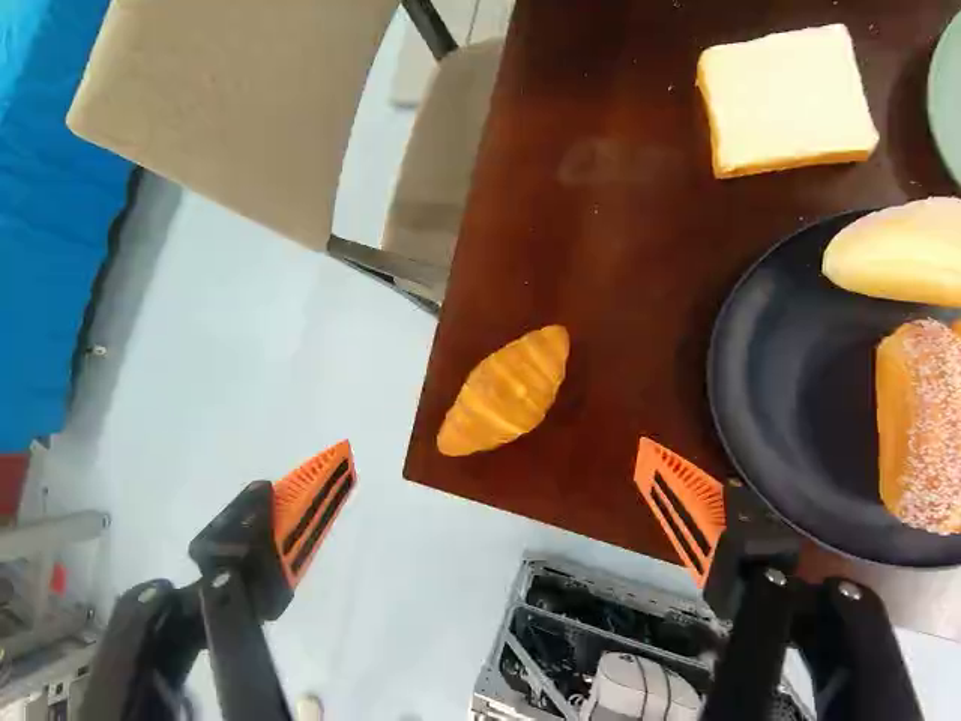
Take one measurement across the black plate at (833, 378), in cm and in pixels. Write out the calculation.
Actual span ≈ 24.8 cm
Edges: (833, 217), (833, 550)
Span in the image = 550 − 217 = 333 px
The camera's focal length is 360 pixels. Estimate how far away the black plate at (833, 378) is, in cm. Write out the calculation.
Distance = focal length × actual span ÷ span in the image = 360 × 24.8 ÷ 333 = 26.8 cm
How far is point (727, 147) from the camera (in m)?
0.282
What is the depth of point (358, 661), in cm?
115.3
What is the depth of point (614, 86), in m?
0.325
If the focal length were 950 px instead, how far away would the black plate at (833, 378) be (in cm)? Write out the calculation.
Distance = focal length × actual span ÷ span in the image = 950 × 24.8 ÷ 333 = 70.8 cm
